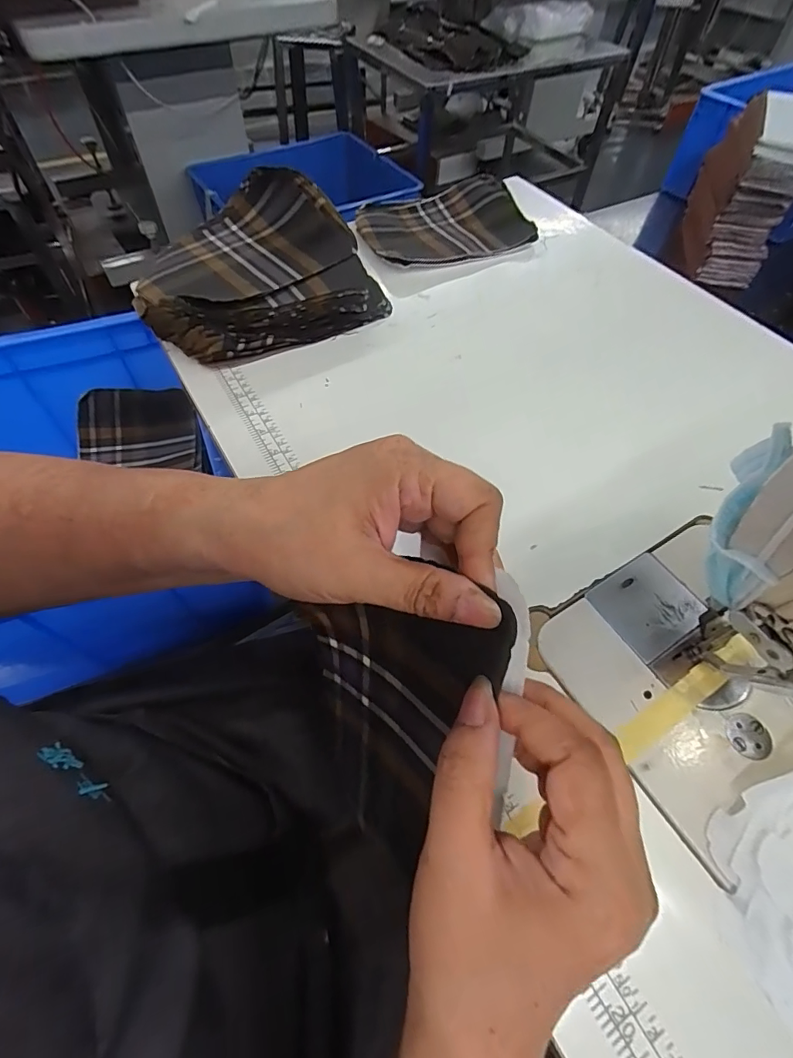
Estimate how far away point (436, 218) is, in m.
0.543
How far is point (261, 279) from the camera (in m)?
0.420
